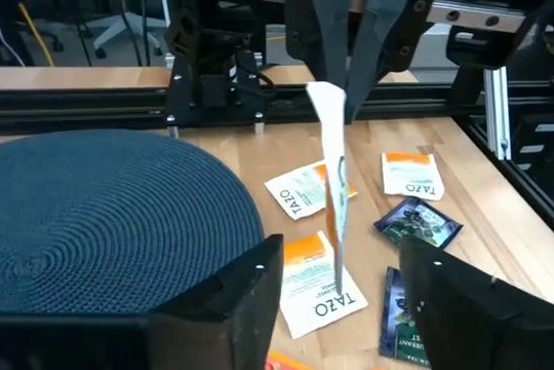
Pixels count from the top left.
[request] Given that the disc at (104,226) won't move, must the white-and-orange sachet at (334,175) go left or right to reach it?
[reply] left
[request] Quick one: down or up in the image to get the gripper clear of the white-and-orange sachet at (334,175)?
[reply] down
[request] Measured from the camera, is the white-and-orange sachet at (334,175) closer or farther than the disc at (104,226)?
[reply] closer
